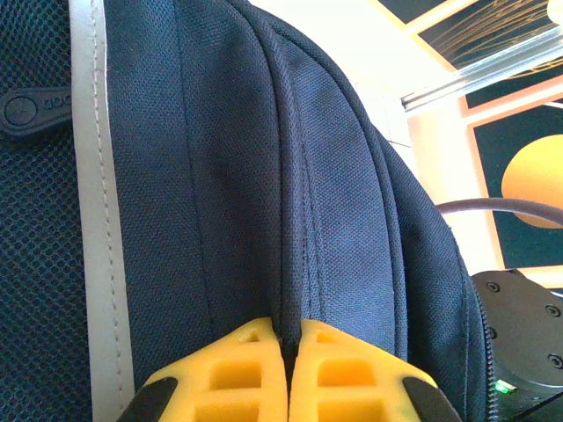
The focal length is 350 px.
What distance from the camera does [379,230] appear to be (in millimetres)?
118

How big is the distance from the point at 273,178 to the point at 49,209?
0.224 feet

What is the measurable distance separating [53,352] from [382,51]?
25.22 inches

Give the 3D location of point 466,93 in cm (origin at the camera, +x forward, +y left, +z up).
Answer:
(75.1, -40.7, 26.0)

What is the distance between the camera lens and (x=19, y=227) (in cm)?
10.0

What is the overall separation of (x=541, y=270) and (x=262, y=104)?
77.8 cm

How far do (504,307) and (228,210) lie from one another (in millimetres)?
145

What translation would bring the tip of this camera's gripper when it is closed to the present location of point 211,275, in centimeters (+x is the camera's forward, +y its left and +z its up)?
(0.9, 2.2, 1.6)

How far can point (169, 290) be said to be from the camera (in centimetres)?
10.0

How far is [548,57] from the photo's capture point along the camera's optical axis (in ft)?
2.145

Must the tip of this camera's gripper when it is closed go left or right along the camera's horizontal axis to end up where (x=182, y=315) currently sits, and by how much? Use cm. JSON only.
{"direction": "left", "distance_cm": 2.9}

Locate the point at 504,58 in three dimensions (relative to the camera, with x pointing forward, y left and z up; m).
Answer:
(0.685, -0.447, 0.308)

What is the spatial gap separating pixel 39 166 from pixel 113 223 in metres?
0.031

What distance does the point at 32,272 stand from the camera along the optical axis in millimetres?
98

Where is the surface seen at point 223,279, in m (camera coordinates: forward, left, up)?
(0.102, 0.017, -0.019)

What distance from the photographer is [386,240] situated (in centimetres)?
11.9

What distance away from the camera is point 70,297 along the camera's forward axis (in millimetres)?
98

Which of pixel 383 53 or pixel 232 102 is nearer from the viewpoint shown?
pixel 232 102

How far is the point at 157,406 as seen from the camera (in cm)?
5.6

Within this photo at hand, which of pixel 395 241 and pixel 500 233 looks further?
pixel 500 233

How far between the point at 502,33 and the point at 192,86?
28.40 inches

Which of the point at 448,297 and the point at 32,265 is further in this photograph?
the point at 448,297

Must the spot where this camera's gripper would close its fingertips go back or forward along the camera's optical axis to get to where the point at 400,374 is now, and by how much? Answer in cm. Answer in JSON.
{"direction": "back", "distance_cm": 2.9}

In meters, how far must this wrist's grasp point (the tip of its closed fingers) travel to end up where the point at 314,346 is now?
0.020

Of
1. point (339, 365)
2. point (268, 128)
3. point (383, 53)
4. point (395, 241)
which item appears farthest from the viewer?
point (383, 53)

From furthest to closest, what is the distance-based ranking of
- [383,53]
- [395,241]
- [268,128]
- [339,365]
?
[383,53], [395,241], [268,128], [339,365]

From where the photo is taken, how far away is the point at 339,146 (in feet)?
0.392
